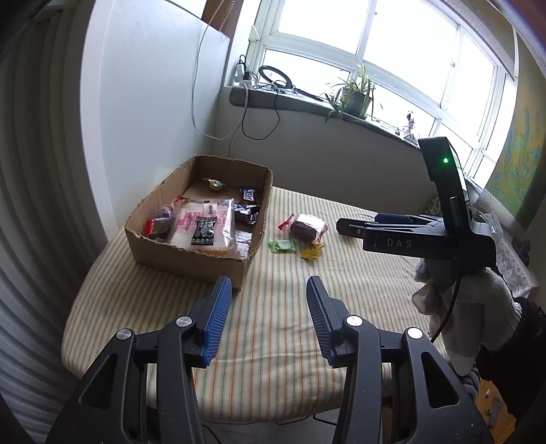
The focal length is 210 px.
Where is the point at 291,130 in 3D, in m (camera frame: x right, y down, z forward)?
(0.086, -0.370, 0.747)

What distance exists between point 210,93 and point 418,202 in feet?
3.507

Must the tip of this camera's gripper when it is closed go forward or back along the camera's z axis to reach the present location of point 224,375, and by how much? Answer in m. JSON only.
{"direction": "forward", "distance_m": 0.039}

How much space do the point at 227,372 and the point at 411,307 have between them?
1.006ft

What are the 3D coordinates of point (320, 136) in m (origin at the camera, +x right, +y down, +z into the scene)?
(0.204, -0.355, 0.751)

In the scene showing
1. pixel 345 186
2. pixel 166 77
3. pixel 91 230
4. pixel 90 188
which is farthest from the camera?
pixel 345 186

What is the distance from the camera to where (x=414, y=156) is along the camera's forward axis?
0.754 meters

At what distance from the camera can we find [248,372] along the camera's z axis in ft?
0.578

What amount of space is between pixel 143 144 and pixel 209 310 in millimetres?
362

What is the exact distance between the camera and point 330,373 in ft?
0.613

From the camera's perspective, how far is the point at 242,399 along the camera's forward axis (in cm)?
15.2

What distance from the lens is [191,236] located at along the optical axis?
0.847 ft

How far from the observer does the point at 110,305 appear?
0.187 metres

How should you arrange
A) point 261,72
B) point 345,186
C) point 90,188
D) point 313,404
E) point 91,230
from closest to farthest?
point 313,404
point 90,188
point 91,230
point 345,186
point 261,72

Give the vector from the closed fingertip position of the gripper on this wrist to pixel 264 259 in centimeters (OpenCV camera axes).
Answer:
(-0.7, 1.3, 17.9)

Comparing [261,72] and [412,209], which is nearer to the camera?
[412,209]

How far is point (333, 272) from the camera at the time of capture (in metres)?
0.317

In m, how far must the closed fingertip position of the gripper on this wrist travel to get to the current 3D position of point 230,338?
0.120

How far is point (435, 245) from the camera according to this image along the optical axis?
118 millimetres

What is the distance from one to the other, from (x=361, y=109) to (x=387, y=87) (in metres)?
0.928

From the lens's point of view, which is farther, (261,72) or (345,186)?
(261,72)

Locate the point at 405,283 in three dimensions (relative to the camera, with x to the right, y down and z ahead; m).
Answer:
(0.259, 0.106, 0.325)

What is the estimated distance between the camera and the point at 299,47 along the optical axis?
1.041 m

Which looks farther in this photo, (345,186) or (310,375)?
(345,186)

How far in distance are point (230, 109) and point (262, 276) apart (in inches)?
26.82

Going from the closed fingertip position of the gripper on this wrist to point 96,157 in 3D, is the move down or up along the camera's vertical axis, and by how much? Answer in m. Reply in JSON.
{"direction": "up", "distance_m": 0.124}

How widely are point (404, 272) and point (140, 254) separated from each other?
0.453 meters
